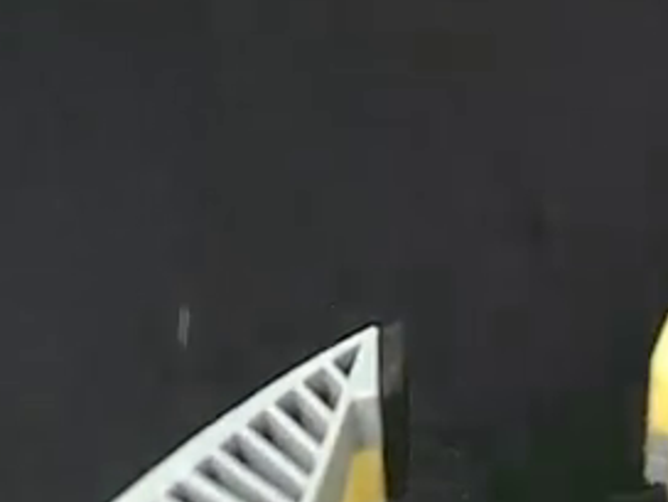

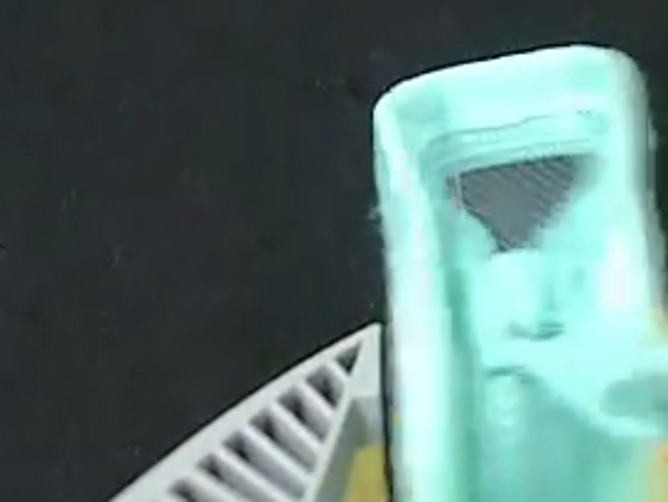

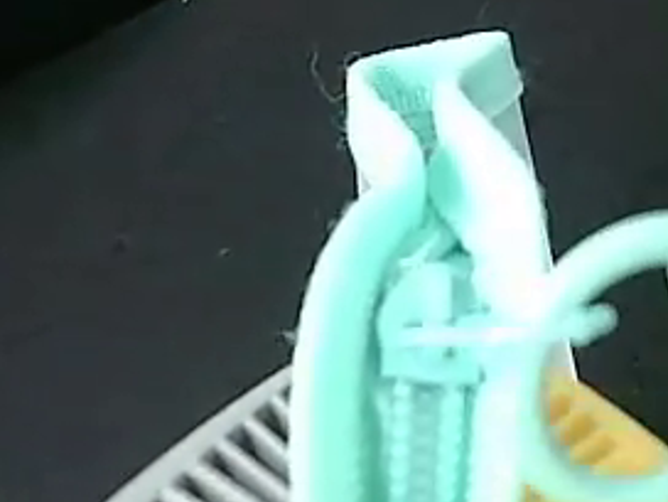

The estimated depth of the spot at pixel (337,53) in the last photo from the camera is 38.7 cm.
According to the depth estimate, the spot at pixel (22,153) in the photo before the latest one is 33.2 cm from the camera.
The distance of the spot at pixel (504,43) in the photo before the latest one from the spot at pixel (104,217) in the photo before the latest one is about 13.5 cm.
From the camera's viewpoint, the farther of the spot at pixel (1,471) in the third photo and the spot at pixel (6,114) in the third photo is the spot at pixel (6,114) in the third photo.
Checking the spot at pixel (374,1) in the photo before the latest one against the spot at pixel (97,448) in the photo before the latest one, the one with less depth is the spot at pixel (97,448) in the photo before the latest one.
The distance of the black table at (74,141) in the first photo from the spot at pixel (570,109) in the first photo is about 16.3 cm.
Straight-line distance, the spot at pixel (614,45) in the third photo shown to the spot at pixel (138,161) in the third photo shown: 16.7 cm.
